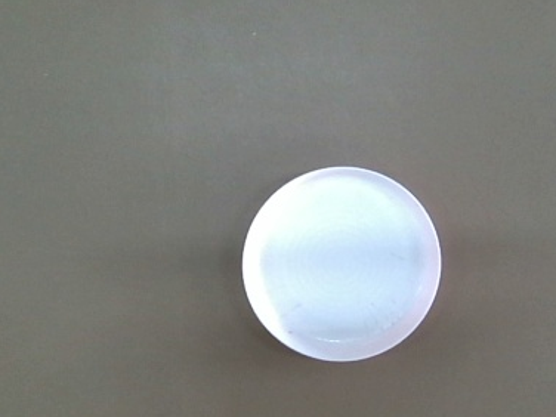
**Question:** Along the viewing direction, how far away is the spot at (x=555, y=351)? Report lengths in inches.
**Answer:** I'd estimate 21.5 inches.

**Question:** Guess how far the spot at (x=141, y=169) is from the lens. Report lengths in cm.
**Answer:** Close to 54.7 centimeters.

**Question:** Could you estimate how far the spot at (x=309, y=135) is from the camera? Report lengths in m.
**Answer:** 0.536 meters or so.

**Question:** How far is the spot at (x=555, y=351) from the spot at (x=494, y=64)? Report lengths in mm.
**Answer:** 285 millimeters or so.

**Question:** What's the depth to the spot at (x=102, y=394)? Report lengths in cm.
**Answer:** Estimated at 57.1 centimeters.

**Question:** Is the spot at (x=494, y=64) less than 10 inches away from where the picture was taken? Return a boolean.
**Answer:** False

